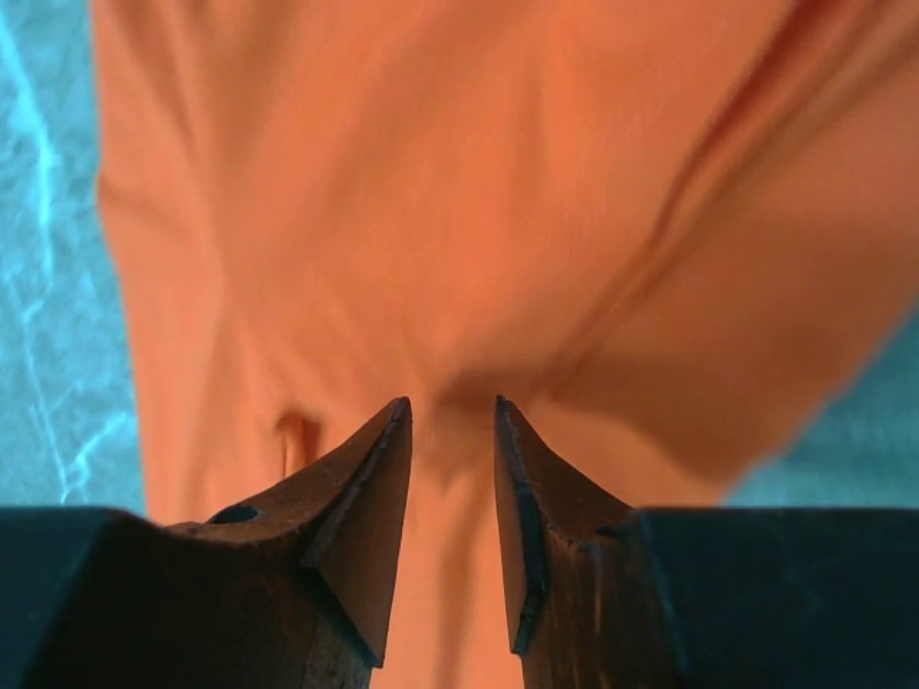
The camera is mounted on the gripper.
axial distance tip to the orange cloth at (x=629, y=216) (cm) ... 2.0
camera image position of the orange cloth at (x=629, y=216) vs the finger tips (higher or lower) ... higher
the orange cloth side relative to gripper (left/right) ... right
